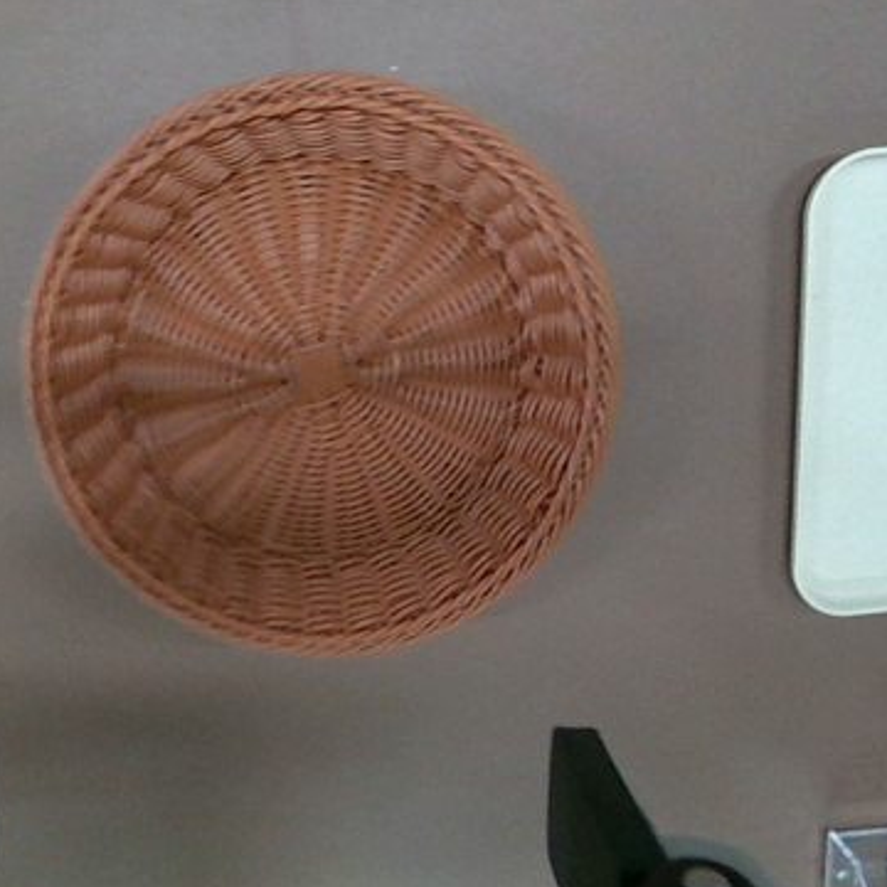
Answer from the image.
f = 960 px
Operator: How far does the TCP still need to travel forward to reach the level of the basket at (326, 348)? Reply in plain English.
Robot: Along the tool axis, the basket at (326, 348) sits beyond the tool tip by 36.0 cm.
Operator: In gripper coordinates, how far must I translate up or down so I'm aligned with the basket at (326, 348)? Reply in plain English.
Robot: The TCP, moving up or down in the gripper frame to center on the basket at (326, 348), needs to go 3.9 cm up.
